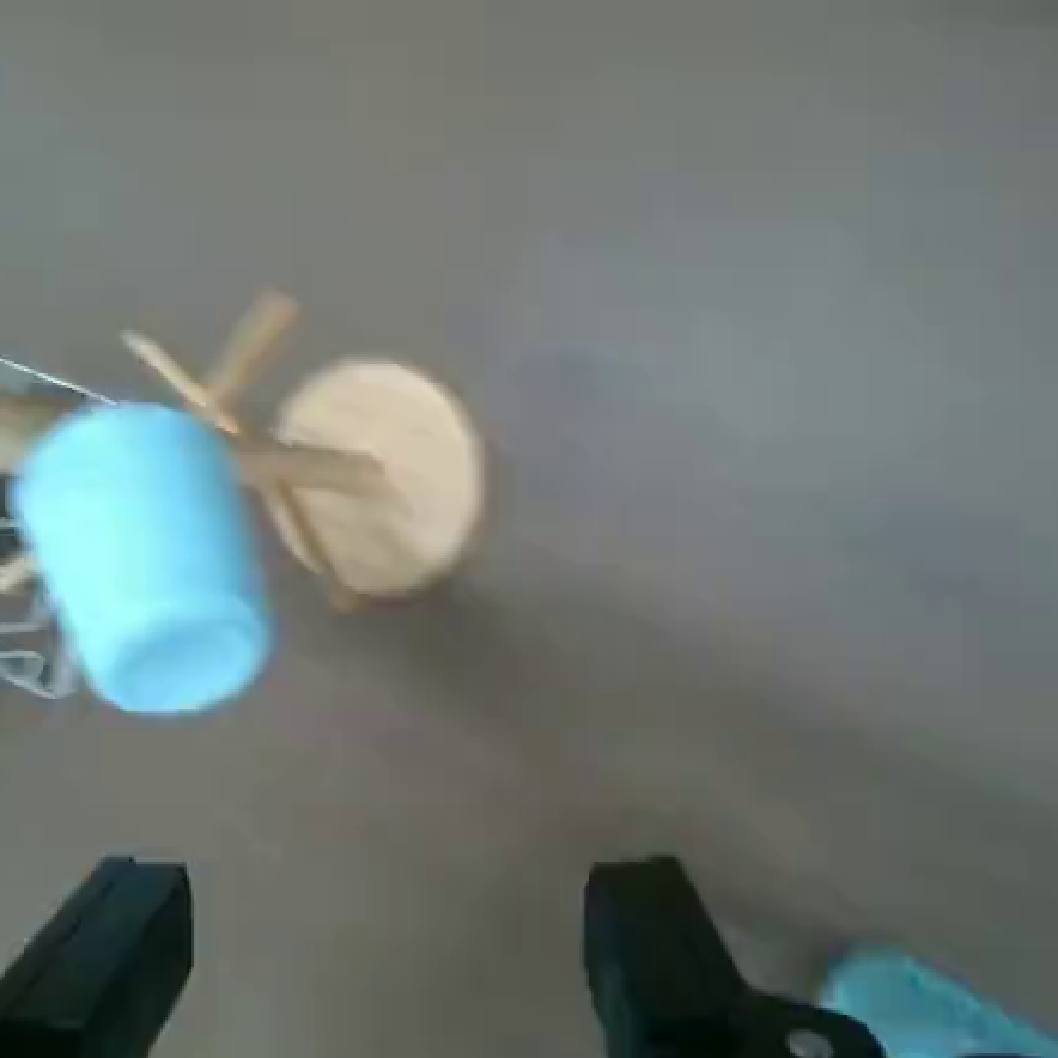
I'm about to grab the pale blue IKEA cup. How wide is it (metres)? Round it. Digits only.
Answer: 0.07
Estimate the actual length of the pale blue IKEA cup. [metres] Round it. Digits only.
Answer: 0.11
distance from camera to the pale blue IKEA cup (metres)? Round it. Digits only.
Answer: 0.29
